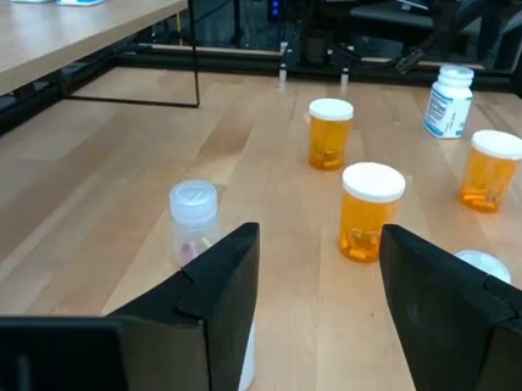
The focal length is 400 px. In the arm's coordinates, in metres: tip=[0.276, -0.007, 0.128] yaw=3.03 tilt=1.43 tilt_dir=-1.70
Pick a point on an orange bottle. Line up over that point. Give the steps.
Orange bottle: at (498, 147)
Where the gripper would land: below the picture
Offset right in the picture ≈ 0.180 m
Offset up in the picture ≈ 0.227 m
Picture right, in the arm's axes = (cos(yaw), sin(yaw)) = (cos(3.03), sin(3.03)) = (-0.994, 0.111)
Picture up, in the arm's axes = (-sin(yaw), cos(yaw)) = (-0.111, -0.994)
Move = offset right · picture right + offset up · picture up = 0.180 · (-0.994, 0.111) + 0.227 · (-0.111, -0.994) = (-0.204, -0.206) m
Goal = tip + move = (0.276, -0.007) + (-0.204, -0.206) = (0.072, -0.213) m
Distance to move = √((-0.204)² + (-0.206)²) = 0.290 m
Lined up before the move (within 0.02 m)? 0.290 ≥ 0.02, so no
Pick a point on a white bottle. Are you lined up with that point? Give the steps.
White bottle: at (449, 96)
Where the gripper would land: below the picture
Offset right in the picture ≈ 0.196 m
Offset up in the picture ≈ 0.388 m
Picture right, in the arm's axes = (cos(yaw), sin(yaw)) = (cos(3.03), sin(3.03)) = (-0.994, 0.111)
Picture up, in the arm's axes = (-sin(yaw), cos(yaw)) = (-0.111, -0.994)
Move = offset right · picture right + offset up · picture up = 0.196 · (-0.994, 0.111) + 0.388 · (-0.111, -0.994) = (-0.238, -0.364) m
Goal = tip + move = (0.276, -0.007) + (-0.238, -0.364) = (0.038, -0.371) m
Distance to move = √((-0.238)² + (-0.364)²) = 0.435 m
Lined up (within 0.02 m)? 0.435 ≥ 0.02, so no
